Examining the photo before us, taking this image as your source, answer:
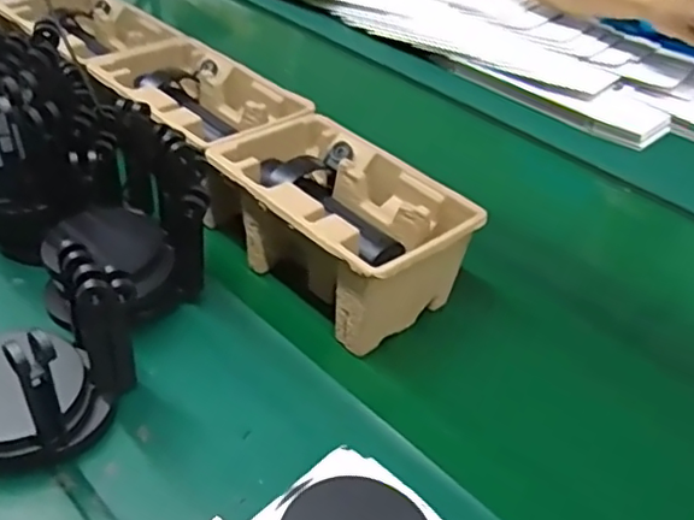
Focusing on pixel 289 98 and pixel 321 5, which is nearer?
pixel 289 98

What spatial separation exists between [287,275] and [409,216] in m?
0.14

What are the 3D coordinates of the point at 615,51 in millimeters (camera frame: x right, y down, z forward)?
(395, -308, 1043)

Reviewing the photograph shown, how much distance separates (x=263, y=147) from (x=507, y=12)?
65.4cm

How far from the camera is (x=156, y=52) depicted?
0.80 meters

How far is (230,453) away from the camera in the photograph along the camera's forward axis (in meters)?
0.51

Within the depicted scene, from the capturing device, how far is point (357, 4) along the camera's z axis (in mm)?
1165

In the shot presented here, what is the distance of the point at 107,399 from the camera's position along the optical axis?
1.661ft

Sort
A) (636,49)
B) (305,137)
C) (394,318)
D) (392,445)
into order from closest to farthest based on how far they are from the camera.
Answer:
1. (392,445)
2. (394,318)
3. (305,137)
4. (636,49)

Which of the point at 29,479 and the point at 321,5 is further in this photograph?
the point at 321,5

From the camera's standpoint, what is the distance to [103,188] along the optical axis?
635mm

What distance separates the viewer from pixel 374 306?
1.828ft

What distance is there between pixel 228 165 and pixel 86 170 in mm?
126

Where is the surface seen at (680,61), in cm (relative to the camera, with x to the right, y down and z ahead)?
(49.4, -29.4, 105.3)

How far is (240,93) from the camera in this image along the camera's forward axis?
0.78 metres

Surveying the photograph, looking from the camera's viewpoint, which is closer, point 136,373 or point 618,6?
point 136,373

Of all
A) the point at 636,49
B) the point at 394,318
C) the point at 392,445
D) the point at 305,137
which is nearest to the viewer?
the point at 392,445

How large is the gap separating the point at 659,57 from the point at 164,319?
858 millimetres

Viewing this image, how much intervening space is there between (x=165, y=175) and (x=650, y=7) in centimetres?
81.3

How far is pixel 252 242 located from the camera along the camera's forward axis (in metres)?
0.65

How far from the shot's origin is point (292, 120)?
692mm

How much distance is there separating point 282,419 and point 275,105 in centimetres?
35.6

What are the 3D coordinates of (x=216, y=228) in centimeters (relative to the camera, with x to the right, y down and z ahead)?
(-13.9, -3.4, 72.6)
